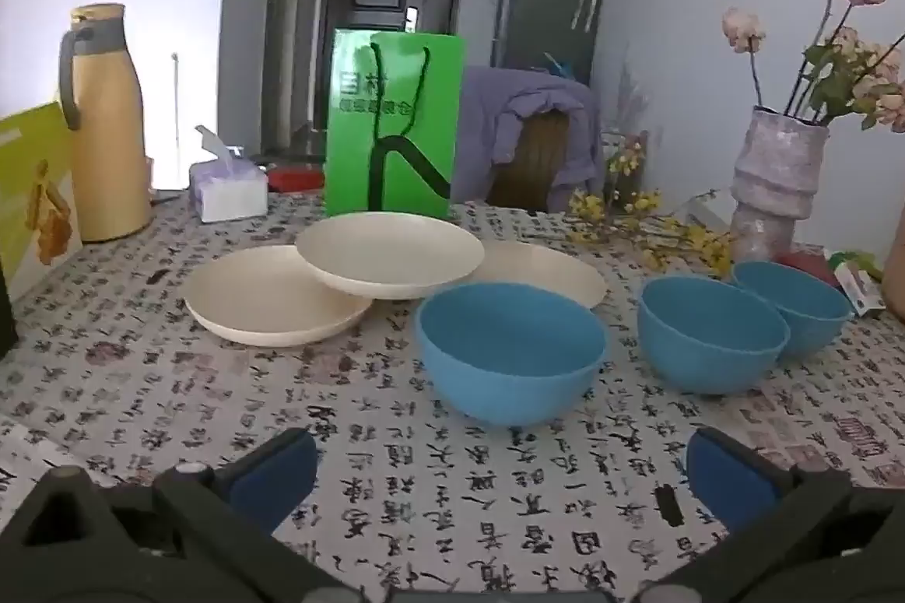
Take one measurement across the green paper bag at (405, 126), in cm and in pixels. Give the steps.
True span ≈ 17.6 cm
Edge pixels: (327, 120), (456, 130)
Span in pixels = √((456 - 327)² + (130 - 120)²) = 129 px
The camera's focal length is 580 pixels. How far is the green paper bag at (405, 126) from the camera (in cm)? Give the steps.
Distance from the camera = focal length · true span / span in pixels = 580 · 17.6 / 129 = 79.1 cm
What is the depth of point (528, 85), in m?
1.442
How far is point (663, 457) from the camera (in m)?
0.439
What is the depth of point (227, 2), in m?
2.532
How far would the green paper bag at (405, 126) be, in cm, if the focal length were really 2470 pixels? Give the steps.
Distance from the camera = focal length · true span / span in pixels = 2470 · 17.6 / 129 = 337.0 cm
